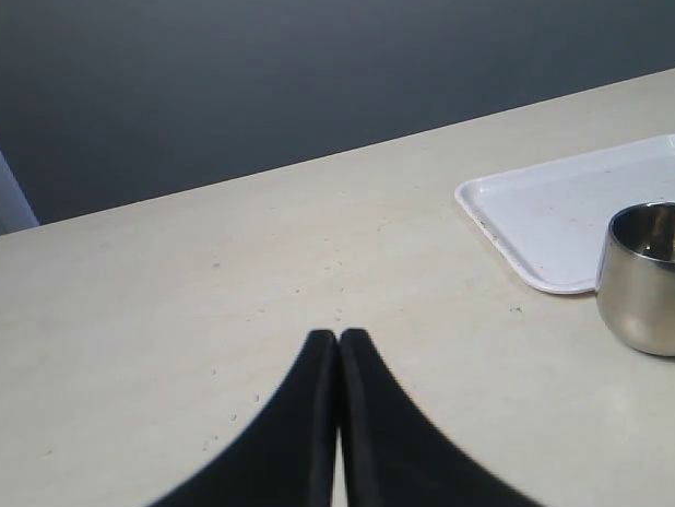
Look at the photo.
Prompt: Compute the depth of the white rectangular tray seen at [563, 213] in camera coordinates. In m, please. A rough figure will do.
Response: 0.51 m from the camera.

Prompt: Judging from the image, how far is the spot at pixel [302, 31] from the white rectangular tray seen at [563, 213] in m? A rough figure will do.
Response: It comes to 0.52 m.

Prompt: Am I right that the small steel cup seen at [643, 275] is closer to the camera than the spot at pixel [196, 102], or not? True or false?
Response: True.

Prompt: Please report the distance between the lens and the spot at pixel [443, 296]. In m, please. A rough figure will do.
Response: Approximately 0.43 m.

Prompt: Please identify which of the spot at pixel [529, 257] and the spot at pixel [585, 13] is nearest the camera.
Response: Looks like the spot at pixel [529, 257].

